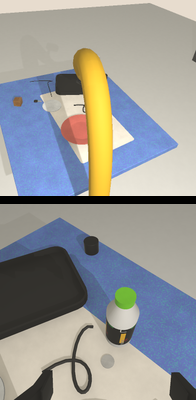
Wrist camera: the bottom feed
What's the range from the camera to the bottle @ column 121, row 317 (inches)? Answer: 10.2 in
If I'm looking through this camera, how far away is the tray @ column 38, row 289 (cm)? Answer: 43.1 cm
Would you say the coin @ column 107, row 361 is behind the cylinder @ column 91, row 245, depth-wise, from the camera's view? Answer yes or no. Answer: No
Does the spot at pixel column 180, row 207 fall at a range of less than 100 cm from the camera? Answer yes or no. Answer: No
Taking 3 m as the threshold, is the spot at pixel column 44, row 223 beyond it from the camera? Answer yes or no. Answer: No
